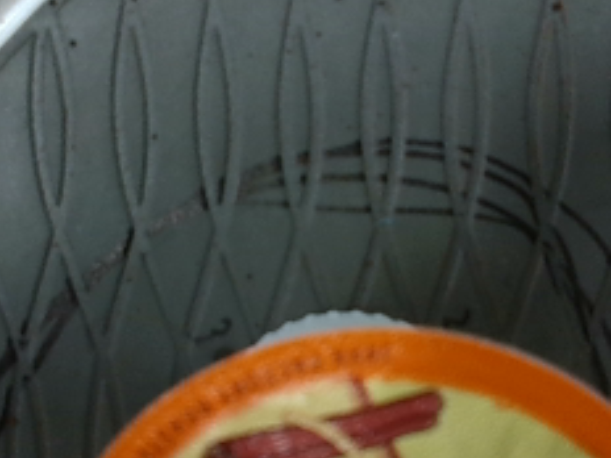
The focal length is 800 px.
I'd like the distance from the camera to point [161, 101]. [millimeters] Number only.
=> 97
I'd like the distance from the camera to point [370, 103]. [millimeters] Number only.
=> 97
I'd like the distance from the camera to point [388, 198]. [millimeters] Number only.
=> 99
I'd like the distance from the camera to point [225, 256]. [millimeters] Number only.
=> 99
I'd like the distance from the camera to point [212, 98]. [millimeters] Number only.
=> 97
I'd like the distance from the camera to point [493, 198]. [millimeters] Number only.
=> 99
